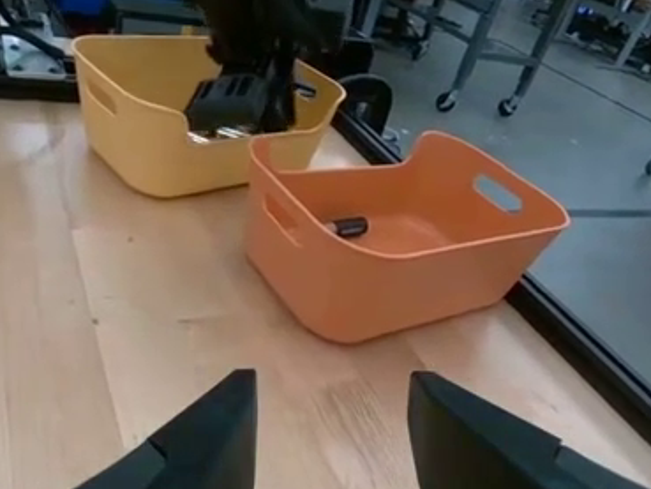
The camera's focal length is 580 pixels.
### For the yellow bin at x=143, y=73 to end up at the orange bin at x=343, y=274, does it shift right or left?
right

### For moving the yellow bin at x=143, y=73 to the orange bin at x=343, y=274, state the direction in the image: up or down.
down

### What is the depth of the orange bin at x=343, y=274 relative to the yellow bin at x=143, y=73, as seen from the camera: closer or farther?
closer

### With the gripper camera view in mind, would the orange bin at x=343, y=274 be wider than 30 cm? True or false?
False

